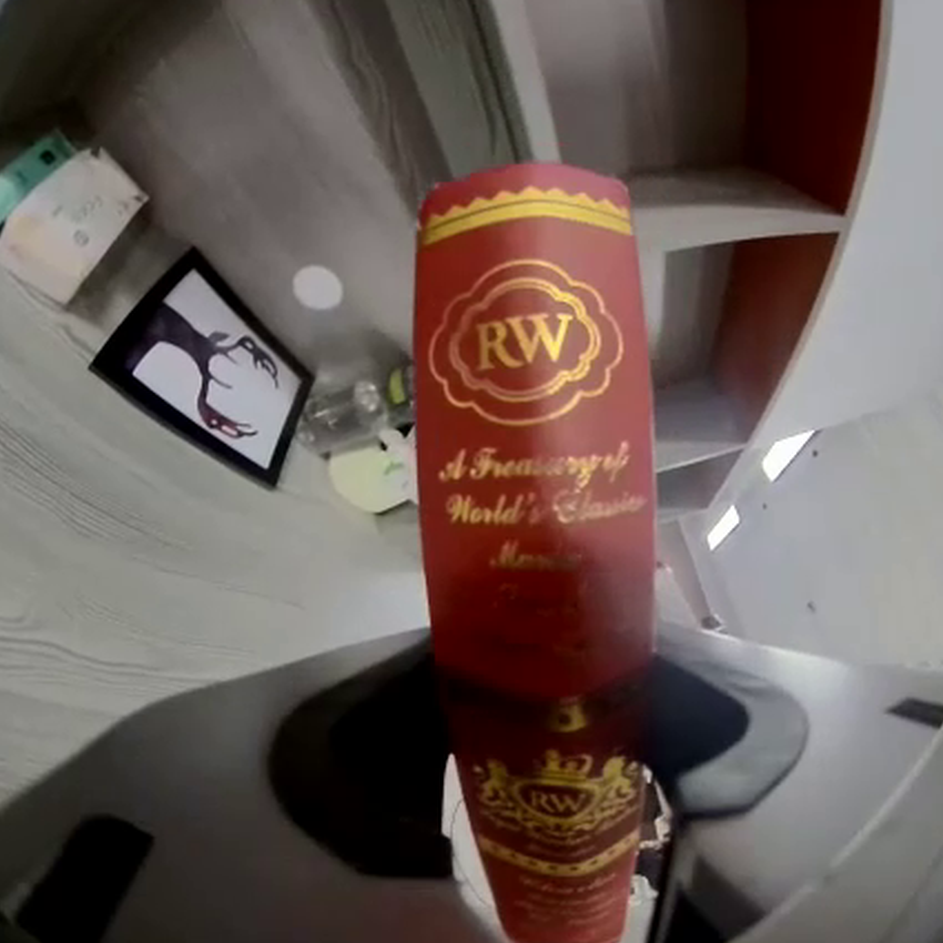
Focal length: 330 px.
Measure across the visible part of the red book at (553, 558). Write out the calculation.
Actual size: about 5.3 cm
Opposite edges: (425, 562), (653, 556)
Size in pixels = sqrt((653 - 425)^2 + (562 - 556)^2) = 228 px
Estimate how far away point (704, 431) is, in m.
0.434
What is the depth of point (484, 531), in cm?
6.8
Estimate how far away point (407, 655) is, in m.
0.078
